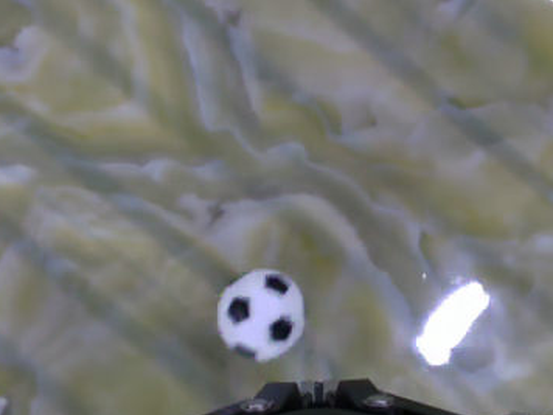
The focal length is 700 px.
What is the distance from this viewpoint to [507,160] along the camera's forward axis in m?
0.298

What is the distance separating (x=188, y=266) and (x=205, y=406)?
0.198 feet

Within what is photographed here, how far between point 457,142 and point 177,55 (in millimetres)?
124

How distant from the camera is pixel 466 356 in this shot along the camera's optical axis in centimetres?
30.1

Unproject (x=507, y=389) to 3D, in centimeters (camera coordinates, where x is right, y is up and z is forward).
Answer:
(10.1, -8.0, 30.1)

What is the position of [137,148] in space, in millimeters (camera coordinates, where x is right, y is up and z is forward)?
(-58, 25, 301)

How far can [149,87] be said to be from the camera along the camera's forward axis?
11.80 inches

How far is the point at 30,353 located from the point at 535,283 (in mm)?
218

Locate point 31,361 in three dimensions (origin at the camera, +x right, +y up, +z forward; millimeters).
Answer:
(-103, -65, 303)

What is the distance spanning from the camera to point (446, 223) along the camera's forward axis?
299 mm

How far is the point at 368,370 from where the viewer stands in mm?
302

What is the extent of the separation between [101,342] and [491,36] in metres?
0.211

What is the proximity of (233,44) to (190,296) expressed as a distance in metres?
0.108

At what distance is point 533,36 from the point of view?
0.969ft

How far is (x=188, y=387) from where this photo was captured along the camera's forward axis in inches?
11.91

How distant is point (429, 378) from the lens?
0.989 feet

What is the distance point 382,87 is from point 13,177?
0.160m

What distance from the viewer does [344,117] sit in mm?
299
